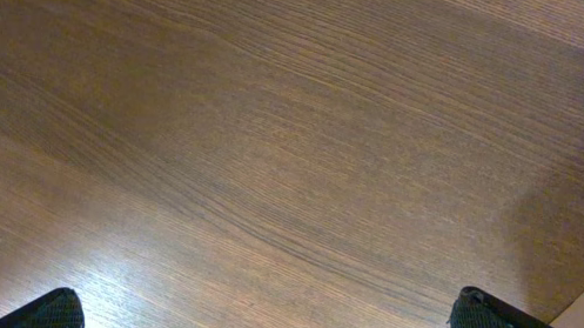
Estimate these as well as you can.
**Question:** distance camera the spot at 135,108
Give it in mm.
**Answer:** Its depth is about 378 mm.

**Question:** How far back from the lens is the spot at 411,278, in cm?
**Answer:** 36.0 cm from the camera.

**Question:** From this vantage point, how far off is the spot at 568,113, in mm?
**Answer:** I'd estimate 342 mm.

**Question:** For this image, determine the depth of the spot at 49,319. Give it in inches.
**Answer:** The depth is 3.1 in.

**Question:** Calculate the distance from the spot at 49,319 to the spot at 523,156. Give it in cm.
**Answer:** 37.3 cm

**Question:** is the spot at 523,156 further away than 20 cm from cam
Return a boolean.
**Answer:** true

